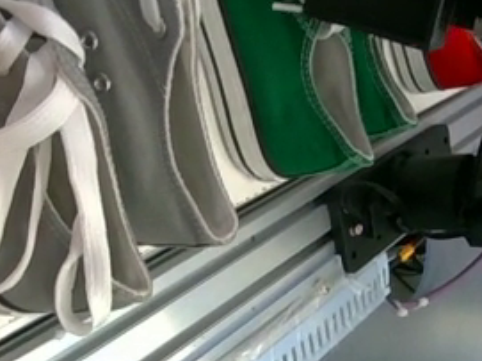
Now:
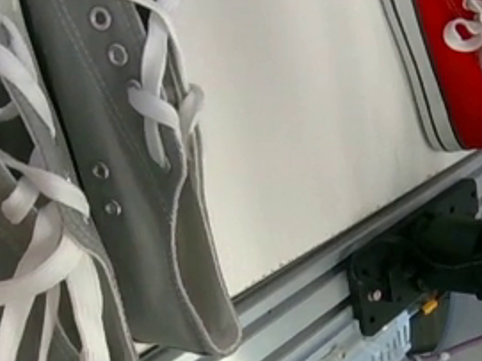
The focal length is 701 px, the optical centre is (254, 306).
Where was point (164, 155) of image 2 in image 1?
[159, 15]
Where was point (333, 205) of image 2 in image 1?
hidden
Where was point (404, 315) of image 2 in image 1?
[383, 257]
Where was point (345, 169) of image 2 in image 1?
hidden
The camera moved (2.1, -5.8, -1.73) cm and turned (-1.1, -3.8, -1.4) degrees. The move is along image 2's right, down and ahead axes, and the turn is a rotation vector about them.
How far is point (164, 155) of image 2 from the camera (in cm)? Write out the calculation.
Match in image 1: (159, 15)
Lens distortion: small
With the camera's turn undone = (159, 15) rotated by (1.1, 3.8, 1.4) degrees = (213, -1)
Disparity in y = -1 − 155 = -156 px
Pixels from centre = -1 − 306 = -307 px
Depth = (focal length × move down − pixels from centre × move ahead) ÷ disparity = (701 × (-5.8) − (-307) × (-1.73)) ÷ (-156) = (-4065.8 − 531.11) ÷ (-156) = -4596.91 ÷ (-156) = 29.5 cm
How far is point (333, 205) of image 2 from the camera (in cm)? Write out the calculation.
Match in image 1: hidden, so can't triangulate
Depth ≈ 51.2 cm
